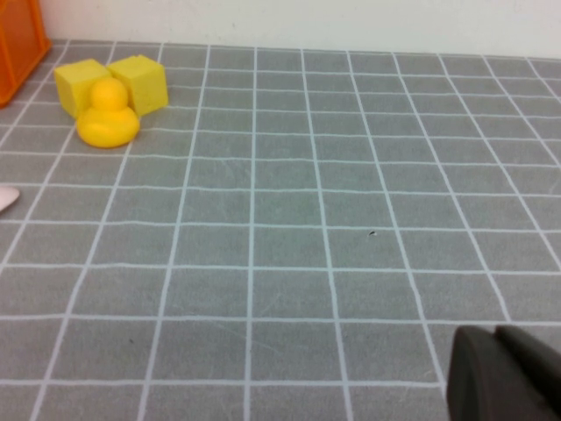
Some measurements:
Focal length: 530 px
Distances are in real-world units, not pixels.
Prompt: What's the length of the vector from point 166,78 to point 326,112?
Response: 6.0 in

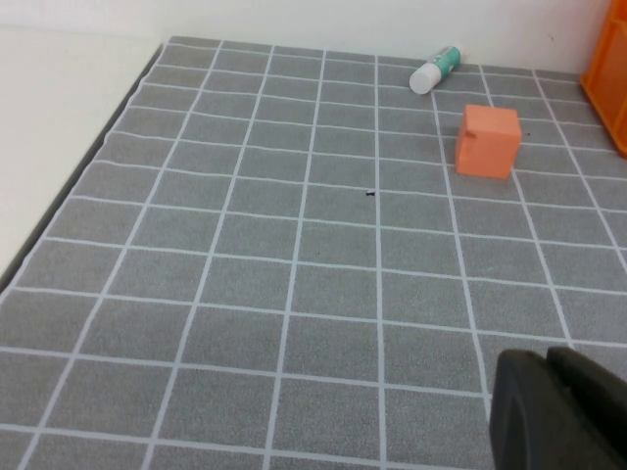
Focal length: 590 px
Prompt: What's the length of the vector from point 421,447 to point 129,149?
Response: 11.8 in

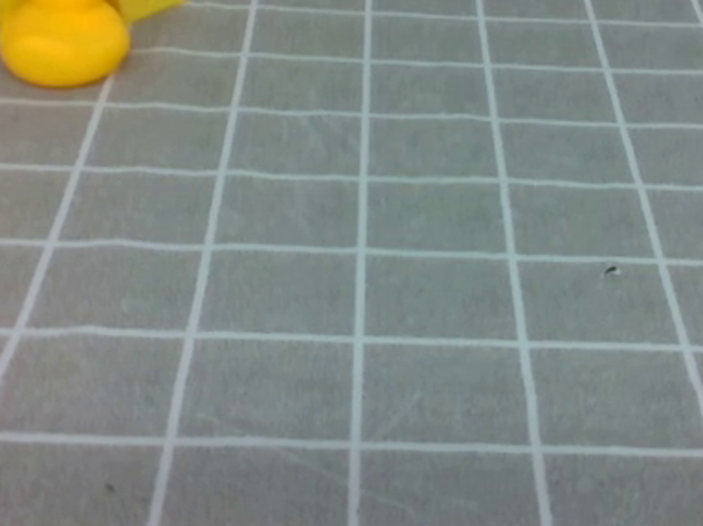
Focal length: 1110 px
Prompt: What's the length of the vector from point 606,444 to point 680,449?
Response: 0.8 in

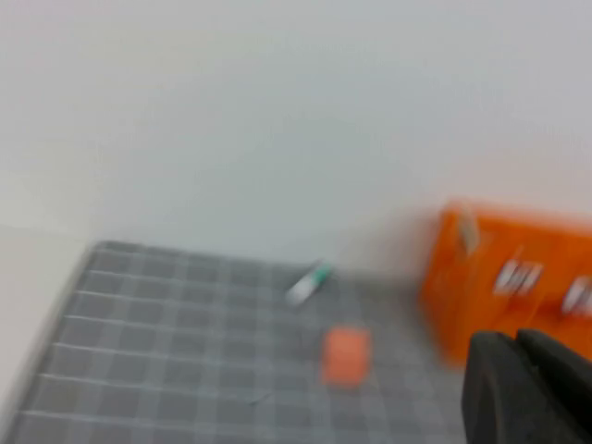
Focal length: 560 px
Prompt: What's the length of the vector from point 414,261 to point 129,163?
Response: 14.1 in

